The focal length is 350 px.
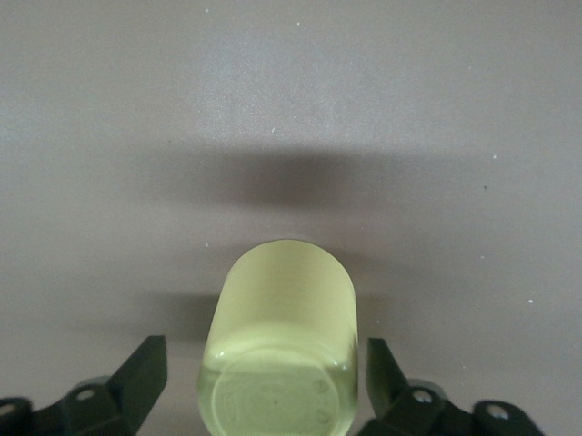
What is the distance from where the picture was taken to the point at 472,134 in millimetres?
179

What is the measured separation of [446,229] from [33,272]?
23.5 centimetres

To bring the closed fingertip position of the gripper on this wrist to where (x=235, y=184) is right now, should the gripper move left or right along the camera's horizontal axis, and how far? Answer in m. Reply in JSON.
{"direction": "left", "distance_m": 0.020}

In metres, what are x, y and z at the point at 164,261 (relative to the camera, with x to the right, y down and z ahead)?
(-0.073, 0.024, 0.198)

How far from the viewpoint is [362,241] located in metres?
0.191

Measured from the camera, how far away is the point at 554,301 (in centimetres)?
19.2

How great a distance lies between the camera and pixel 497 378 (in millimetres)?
202

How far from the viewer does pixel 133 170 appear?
18.9 cm

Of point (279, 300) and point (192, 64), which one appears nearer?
point (279, 300)

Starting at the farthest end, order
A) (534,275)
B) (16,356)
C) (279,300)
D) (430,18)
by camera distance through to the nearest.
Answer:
(16,356) → (534,275) → (430,18) → (279,300)

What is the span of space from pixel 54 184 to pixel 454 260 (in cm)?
22.4

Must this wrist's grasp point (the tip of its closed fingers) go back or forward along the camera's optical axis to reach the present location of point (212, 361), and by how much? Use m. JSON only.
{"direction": "back", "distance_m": 0.045}

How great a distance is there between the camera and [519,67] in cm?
17.2

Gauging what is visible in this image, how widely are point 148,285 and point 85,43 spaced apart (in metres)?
0.133

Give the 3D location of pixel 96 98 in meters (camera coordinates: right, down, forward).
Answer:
(-0.103, -0.064, 0.183)

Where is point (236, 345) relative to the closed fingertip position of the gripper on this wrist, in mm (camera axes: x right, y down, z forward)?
(-8, -18, -47)

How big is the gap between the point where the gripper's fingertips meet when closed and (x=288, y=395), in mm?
48

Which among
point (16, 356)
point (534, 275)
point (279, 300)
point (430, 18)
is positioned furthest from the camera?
point (16, 356)

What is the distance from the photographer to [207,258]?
19.6cm

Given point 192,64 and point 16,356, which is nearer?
point 192,64

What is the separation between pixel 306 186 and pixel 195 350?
11.7 centimetres

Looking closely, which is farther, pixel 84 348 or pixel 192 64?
pixel 84 348

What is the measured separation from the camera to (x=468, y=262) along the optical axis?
0.191 m

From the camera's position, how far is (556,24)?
0.168 metres

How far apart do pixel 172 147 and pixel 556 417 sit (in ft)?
0.879

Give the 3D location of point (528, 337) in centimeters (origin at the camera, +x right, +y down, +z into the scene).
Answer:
(13.3, 6.7, 19.7)

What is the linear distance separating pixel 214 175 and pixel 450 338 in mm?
160
